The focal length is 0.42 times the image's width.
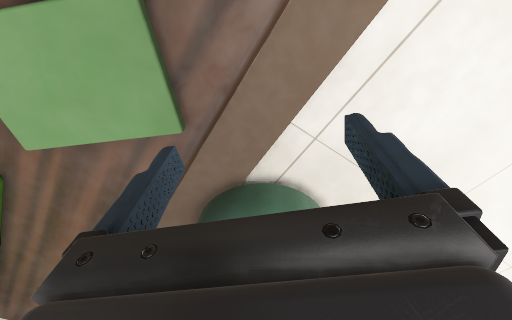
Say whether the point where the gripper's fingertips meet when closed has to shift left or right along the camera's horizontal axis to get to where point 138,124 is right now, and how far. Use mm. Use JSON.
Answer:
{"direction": "left", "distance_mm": 145}

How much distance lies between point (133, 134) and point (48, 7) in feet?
0.456

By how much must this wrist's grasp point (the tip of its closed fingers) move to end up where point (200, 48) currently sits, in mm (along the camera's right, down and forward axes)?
(-62, -110, 95)

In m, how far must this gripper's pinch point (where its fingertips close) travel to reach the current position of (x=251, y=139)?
0.575

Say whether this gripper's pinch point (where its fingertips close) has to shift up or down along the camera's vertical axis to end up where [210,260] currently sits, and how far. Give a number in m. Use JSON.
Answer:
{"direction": "down", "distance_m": 0.036}

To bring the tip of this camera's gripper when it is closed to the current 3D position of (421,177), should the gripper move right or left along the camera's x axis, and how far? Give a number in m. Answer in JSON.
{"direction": "right", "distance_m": 0.059}

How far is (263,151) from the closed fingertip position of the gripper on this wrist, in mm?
595

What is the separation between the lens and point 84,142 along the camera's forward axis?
0.294 metres

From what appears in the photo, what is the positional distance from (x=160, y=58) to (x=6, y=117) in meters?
0.213

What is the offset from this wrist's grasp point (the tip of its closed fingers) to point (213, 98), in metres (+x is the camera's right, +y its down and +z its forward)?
(-0.053, -0.064, 0.124)

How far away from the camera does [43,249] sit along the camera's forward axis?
0.450 meters

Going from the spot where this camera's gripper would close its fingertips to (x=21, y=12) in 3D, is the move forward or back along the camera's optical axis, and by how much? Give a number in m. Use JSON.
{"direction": "forward", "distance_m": 0.065}

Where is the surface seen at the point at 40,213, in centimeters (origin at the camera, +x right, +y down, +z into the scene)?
(-37.3, 9.3, 39.4)

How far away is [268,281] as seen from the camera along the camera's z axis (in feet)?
0.171

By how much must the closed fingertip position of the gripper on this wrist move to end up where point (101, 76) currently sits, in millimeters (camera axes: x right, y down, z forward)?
(-170, -80, 96)

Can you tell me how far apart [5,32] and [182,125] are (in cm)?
18.8

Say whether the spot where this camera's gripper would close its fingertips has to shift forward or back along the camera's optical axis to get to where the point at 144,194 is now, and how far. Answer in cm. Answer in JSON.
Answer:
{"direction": "back", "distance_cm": 3.8}

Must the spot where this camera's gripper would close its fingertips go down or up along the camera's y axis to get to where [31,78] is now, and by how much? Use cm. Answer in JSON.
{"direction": "up", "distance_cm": 7.9}

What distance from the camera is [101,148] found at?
1.048 feet

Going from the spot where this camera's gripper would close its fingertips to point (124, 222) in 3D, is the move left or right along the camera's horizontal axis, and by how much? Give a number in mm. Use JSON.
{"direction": "left", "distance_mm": 58}
